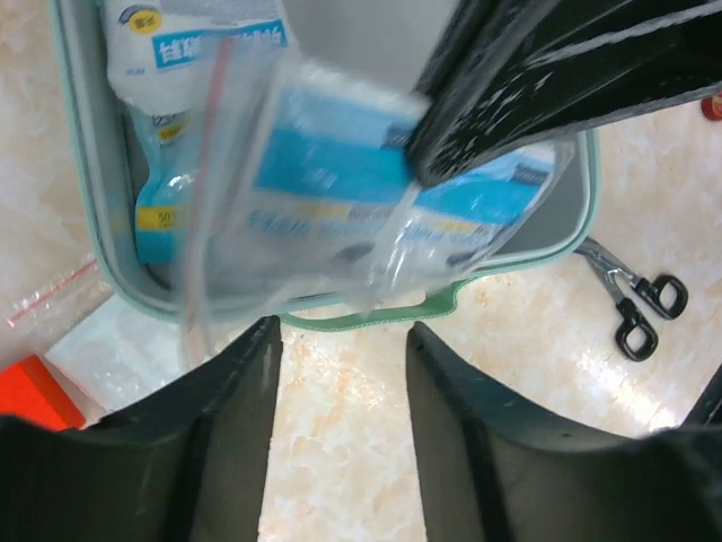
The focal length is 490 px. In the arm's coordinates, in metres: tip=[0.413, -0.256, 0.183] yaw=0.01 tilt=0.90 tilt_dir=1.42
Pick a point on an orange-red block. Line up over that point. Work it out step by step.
Orange-red block: pixel (24, 394)
Going straight down, the gripper lands at: (288, 304)
Offset right in the picture ~ -0.141 m
Offset up in the picture ~ -0.046 m
Picture right, in the arm's axes = (cos(yaw), sin(yaw)) = (cos(0.01), sin(0.01)) = (1.000, 0.010)
Picture up, in the arm's axes = (-sin(yaw), cos(yaw)) = (-0.010, 1.000)
Move = offset right * picture right + offset up * picture up = -0.141 * (1.000, 0.010) + (-0.046) * (-0.010, 1.000) = (-0.141, -0.047) m
Goal = tip + move = (0.413, -0.256) + (-0.141, -0.047) = (0.272, -0.303) m
Distance to move = sqrt((-0.141)**2 + (-0.047)**2) = 0.149 m
Lined up to begin with (within 0.02 m)? 0.149 >= 0.02, so no
